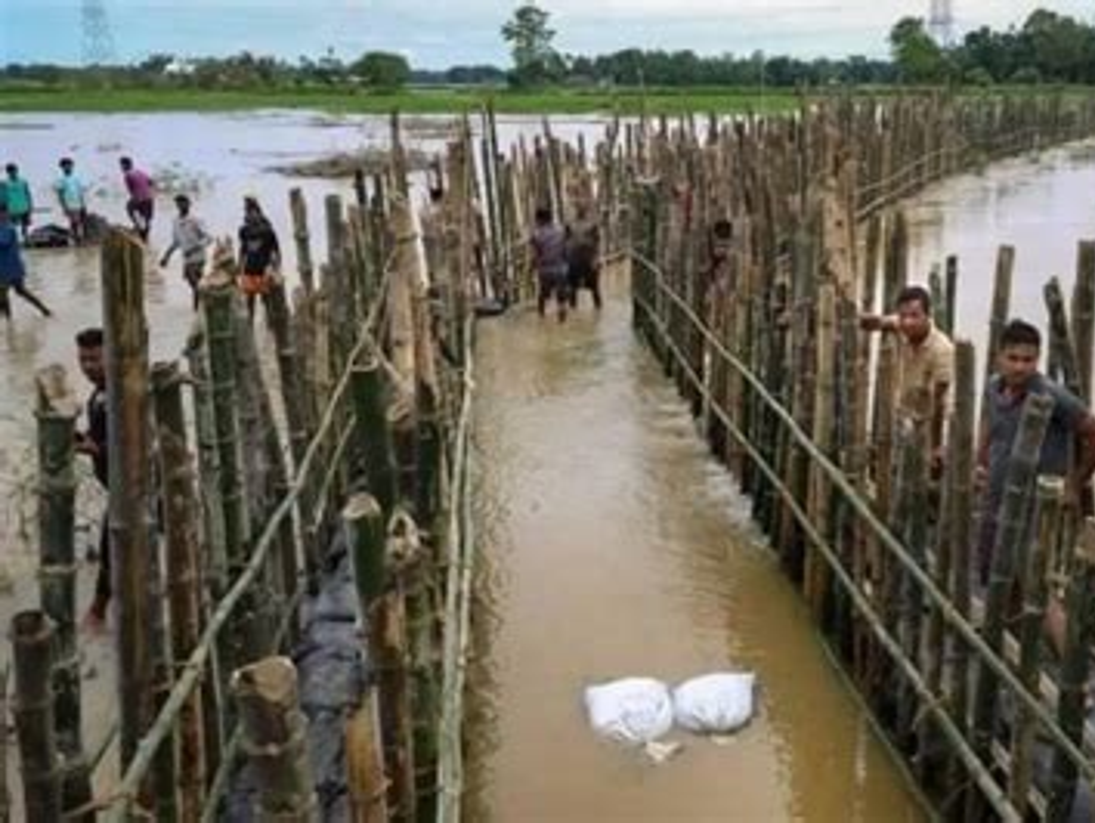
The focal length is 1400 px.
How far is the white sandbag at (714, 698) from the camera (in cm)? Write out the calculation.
Edge pixels: (672, 702), (755, 702)
Real size ≈ 33.3 cm
Size in the image = 755 - 672 = 83 px
Depth = focal length * real size / size in the image = 1400 * 33.3 / 83 = 561.7 cm
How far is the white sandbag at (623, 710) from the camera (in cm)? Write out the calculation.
Edge pixels: (586, 709), (673, 709)
Real size ≈ 34.4 cm
Size in the image = 673 - 586 = 87 px
Depth = focal length * real size / size in the image = 1400 * 34.4 / 87 = 553.6 cm
